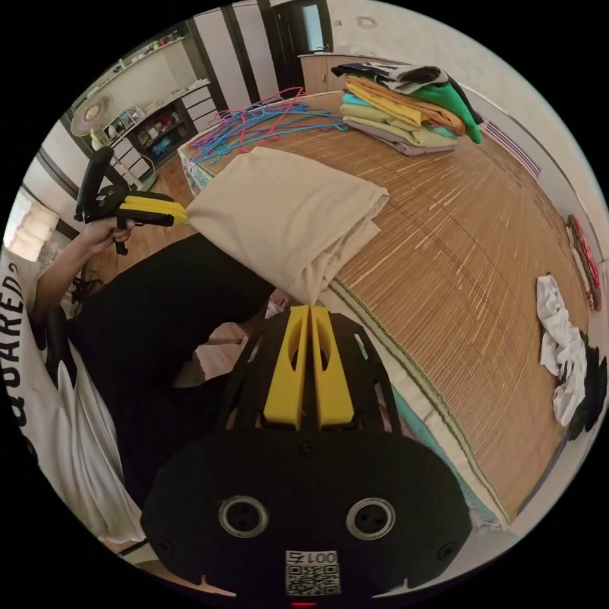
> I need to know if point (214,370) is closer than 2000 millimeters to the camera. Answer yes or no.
Yes
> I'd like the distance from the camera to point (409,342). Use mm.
223 millimeters
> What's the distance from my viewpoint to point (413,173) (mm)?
321 millimeters
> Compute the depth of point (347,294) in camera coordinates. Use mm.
245 millimeters
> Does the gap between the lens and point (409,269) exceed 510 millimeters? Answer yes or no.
No
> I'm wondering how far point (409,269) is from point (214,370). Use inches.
41.5 inches
